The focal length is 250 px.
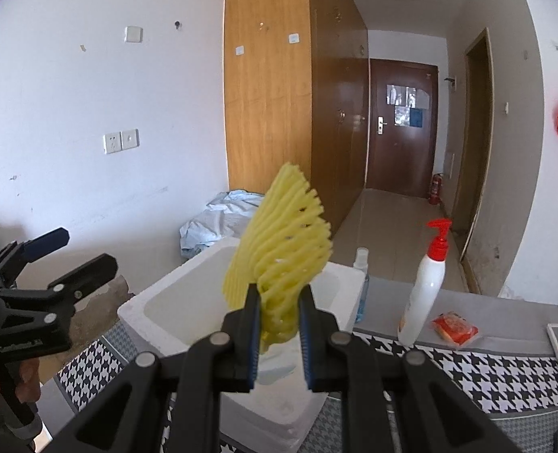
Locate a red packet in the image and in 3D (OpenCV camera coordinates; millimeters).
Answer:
[454,328], at (273, 158, 289)

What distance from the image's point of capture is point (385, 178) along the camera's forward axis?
3334 millimetres

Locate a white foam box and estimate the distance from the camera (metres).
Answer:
[182,296], 0.223 metres

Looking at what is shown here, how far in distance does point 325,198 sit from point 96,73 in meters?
1.551

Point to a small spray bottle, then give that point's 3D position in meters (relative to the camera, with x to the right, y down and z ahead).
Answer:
(361,260), at (0.113, 0.047, 0.327)

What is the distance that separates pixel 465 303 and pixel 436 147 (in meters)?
3.304

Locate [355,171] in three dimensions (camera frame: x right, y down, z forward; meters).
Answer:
(0.864, -0.615, 2.647)

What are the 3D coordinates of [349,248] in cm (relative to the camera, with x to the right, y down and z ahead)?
(57.7, 18.0, 197.0)

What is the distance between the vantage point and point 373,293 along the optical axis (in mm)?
418

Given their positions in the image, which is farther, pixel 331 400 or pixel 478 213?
pixel 478 213

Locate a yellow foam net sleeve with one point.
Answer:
[282,251]

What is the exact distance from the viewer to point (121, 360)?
273mm

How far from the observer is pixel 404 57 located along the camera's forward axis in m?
2.492

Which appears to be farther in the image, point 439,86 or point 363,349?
point 439,86

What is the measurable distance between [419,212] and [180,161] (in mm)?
2685

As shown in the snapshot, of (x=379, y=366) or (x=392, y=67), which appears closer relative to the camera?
(x=379, y=366)

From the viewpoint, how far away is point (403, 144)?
3029 millimetres

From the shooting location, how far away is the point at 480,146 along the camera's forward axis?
5.642 feet

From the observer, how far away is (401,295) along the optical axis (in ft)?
1.327

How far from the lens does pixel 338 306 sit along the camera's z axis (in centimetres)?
18.8

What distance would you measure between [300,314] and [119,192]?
3.572 feet
